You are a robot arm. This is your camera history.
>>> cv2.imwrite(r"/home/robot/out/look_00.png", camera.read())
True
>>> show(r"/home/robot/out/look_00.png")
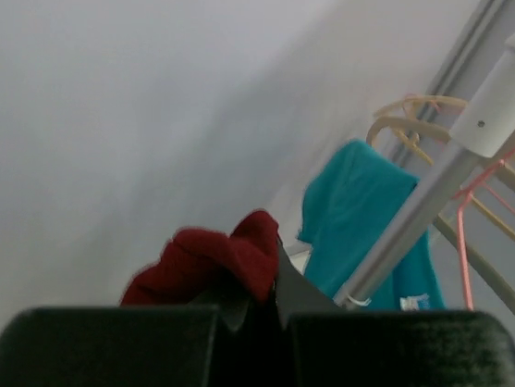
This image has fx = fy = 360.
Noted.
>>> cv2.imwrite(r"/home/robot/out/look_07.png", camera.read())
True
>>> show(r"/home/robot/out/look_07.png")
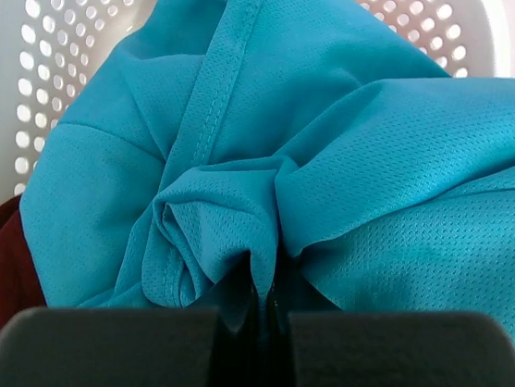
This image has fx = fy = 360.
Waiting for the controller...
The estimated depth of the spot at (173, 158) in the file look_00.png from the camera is 46.7 cm.
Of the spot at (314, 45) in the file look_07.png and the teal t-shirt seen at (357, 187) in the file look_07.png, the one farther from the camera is the spot at (314, 45) in the file look_07.png.
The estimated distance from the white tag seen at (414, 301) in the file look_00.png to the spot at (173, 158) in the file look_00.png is 32.3 cm.
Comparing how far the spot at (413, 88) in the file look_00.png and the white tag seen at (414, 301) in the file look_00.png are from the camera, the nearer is the white tag seen at (414, 301) in the file look_00.png.
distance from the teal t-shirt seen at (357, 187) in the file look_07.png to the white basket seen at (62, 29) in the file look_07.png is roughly 17.0 cm
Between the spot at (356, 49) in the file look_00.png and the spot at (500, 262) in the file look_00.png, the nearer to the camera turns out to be the spot at (356, 49) in the file look_00.png.
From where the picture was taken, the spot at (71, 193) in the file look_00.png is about 41.8 cm away.
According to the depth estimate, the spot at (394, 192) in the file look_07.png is 9.3 cm from the camera.
